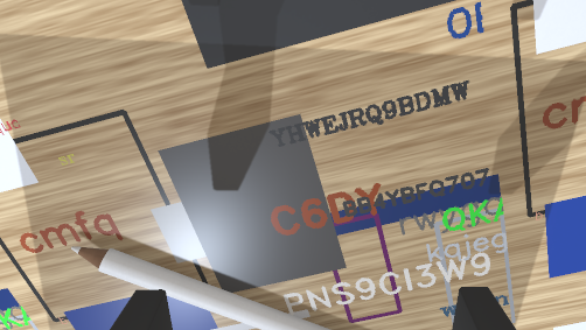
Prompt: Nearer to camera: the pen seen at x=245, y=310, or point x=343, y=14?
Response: Point x=343, y=14, it seems.

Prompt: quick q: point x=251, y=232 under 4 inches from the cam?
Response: No.

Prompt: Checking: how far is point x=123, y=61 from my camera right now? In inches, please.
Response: Point x=123, y=61 sits about 4.8 inches away.

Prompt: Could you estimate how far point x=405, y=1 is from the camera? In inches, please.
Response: Looks like 4.3 inches.

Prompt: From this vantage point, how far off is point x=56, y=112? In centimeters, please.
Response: I'd estimate 12.8 centimeters.

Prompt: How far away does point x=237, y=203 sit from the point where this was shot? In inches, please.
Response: It's about 5.4 inches away.

